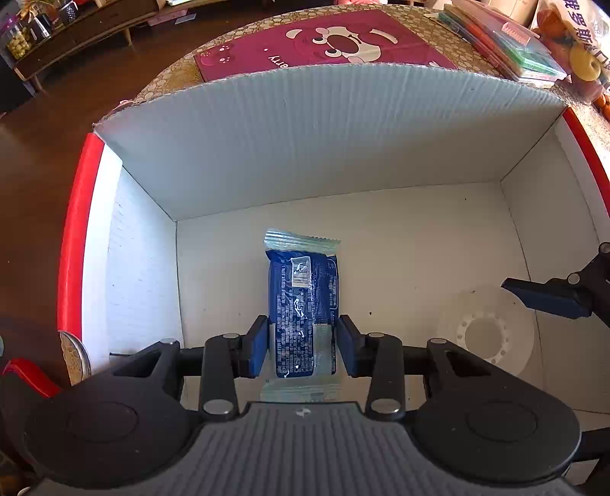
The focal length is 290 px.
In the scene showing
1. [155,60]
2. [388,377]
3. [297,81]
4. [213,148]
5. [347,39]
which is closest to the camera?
[388,377]

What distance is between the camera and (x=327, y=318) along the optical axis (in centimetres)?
15.8

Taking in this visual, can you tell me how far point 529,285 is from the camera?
123mm

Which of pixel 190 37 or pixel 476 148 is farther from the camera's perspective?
pixel 190 37

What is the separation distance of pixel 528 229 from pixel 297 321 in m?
0.193

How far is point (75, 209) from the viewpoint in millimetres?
88

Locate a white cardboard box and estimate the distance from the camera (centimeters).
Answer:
(305, 133), 13.8 centimeters

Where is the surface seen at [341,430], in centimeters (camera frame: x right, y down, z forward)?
(0.8, 3.7, 5.2)

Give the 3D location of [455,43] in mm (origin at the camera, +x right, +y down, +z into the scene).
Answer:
(220, -301, 281)

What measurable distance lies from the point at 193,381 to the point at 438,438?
0.157 meters

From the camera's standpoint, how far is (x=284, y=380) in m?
0.152

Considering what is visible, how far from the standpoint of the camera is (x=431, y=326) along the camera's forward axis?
17.2 centimetres

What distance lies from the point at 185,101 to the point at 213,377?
109 millimetres

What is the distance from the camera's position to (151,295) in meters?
0.146

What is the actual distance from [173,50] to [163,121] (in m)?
1.432

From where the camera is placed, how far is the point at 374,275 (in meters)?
0.184

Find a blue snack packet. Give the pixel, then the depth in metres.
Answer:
(300,289), 0.158 metres

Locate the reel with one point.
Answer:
(484,332)

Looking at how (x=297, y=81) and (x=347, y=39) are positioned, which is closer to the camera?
(x=297, y=81)

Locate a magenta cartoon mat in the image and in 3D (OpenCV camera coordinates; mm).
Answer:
(324, 38), at (24, -232, 243)

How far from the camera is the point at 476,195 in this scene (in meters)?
0.200
